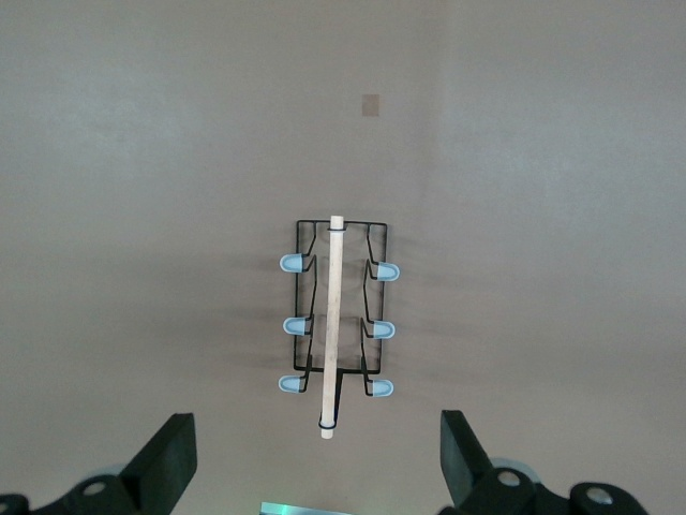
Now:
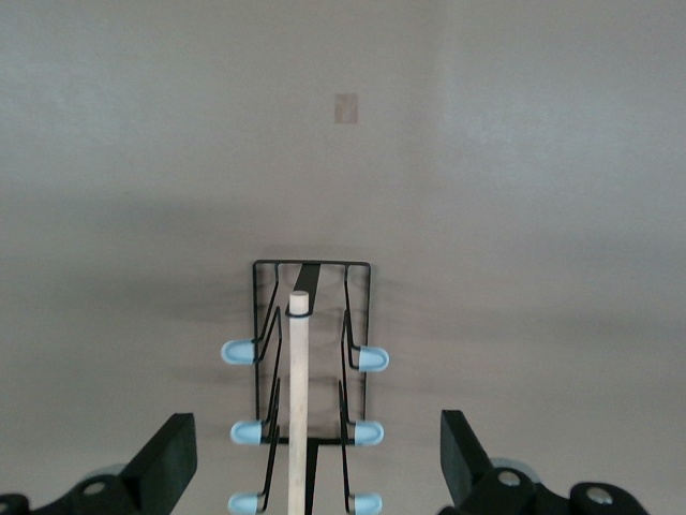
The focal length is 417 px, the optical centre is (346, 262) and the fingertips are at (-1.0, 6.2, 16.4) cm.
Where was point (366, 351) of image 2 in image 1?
[383, 266]
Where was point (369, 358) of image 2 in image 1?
[385, 270]
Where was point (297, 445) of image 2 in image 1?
[332, 329]
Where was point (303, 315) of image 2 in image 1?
[339, 230]
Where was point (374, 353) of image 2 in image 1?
[389, 268]
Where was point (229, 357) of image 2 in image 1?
[286, 266]
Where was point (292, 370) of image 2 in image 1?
[329, 273]
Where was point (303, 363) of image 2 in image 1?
[338, 266]
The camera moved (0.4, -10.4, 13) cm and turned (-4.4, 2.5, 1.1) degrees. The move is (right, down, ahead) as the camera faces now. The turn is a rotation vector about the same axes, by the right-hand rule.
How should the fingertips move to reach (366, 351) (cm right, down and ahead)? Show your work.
Same point in image 1: (383, 266)
Lens distortion: small
With the camera's turn undone = (383, 266) rotated by (4.4, -2.5, -1.1) degrees = (365, 233)
Parallax in y = 233 − 351 = -118 px
Pixels from centre = 233 − 262 = -29 px
Depth = (focal length × move down − pixels from centre × move ahead) / parallax = (417 × (-10.4) − (-29) × 13) / (-118) = (-4336.8 − (-377)) / (-118) = -3959.8 / (-118) = 33.6 cm
Right of the camera = (x − centre x) × depth / focal length = (366 − 346) × 33.6 / 417 = 1.6 cm
Down from the camera = (y − centre y) × depth / focal length = (351 − 262) × 33.6 / 417 = 7.2 cm
From the fingertips = (right, down, depth) − fingertips = (1.6, 7.2, 33.6) − (-1.0, 6.2, 16.4) = (2.6, 1.0, 17.2) cm
Between the fingers? no
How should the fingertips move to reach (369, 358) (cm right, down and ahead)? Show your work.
Same point in image 1: (385, 270)
Lens distortion: small
With the camera's turn undone = (385, 270) rotated by (4.4, -2.5, -1.1) degrees = (367, 237)
Parallax in y = 237 − 358 = -121 px
Pixels from centre = 237 − 262 = -25 px
Depth = (focal length × move down − pixels from centre × move ahead) / parallax = (417 × (-10.4) − (-25) × 13) / (-121) = (-4336.8 − (-325)) / (-121) = -4011.8 / (-121) = 33.2 cm
Right of the camera = (x − centre x) × depth / focal length = (369 − 346) × 33.2 / 417 = 1.8 cm
Down from the camera = (y − centre y) × depth / focal length = (358 − 262) × 33.2 / 417 = 7.6 cm
From the fingertips = (right, down, depth) − fingertips = (1.8, 7.6, 33.2) − (-1.0, 6.2, 16.4) = (2.8, 1.4, 16.8) cm
Between the fingers? no
